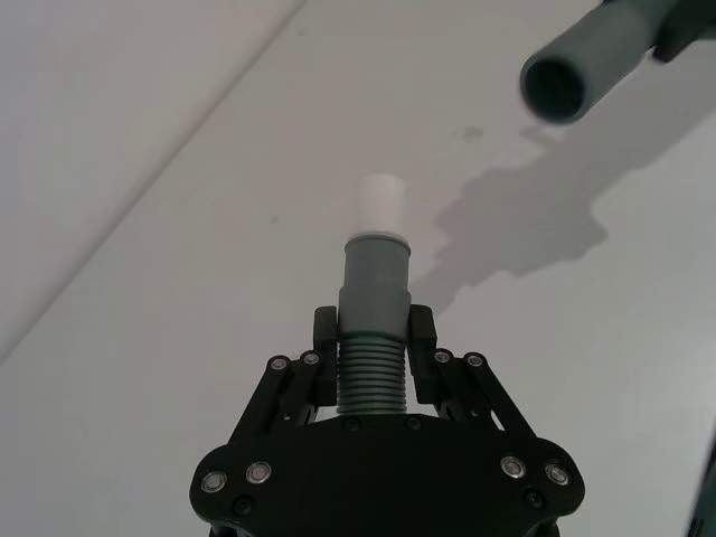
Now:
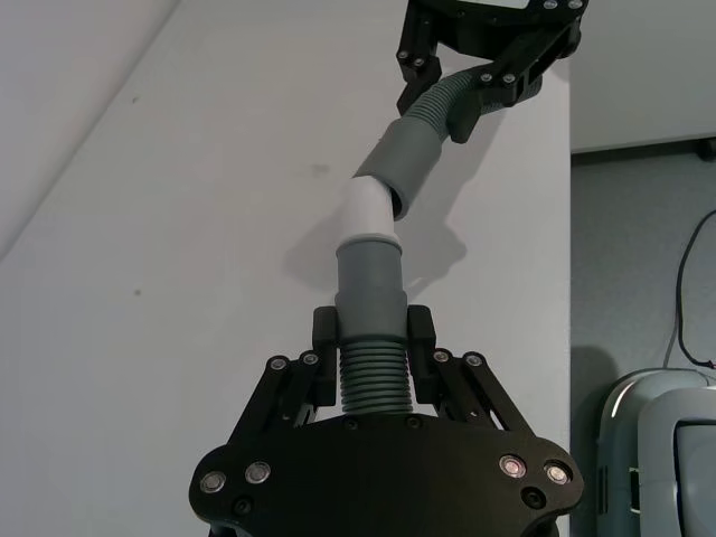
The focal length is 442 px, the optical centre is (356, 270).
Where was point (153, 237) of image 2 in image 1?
[329, 157]
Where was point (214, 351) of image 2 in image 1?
hidden
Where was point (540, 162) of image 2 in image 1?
out of view
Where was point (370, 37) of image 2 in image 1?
out of view
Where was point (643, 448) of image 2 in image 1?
out of view
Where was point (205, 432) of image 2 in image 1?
hidden
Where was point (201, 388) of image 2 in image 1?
hidden
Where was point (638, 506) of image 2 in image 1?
out of view
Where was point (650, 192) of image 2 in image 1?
out of view
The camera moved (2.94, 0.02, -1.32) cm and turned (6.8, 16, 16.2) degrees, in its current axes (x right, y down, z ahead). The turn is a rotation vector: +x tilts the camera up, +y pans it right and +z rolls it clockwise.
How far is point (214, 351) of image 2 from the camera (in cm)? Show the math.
Match in image 1: hidden, so can't triangulate
Estimated depth ≈ 32.0 cm
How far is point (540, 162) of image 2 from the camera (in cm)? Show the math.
Match in image 1: out of view, so can't triangulate
Estimated depth ≈ 33.2 cm
